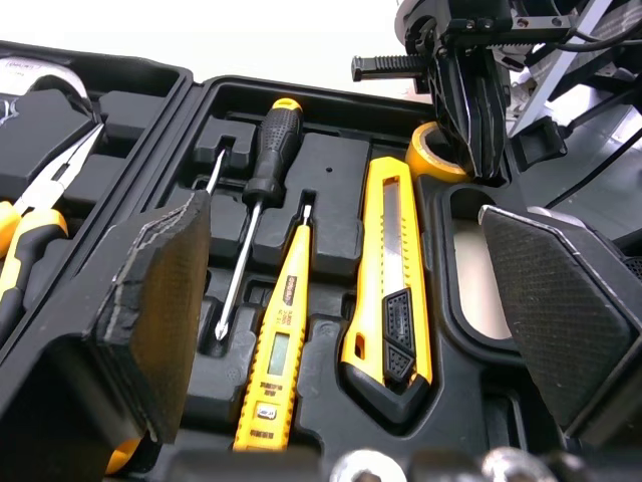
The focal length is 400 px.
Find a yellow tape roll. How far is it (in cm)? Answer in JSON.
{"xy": [422, 161], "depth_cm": 22.0}
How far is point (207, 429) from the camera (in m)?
0.14
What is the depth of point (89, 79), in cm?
25.8
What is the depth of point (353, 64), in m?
0.26
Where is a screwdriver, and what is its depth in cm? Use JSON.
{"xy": [268, 402], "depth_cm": 13.7}
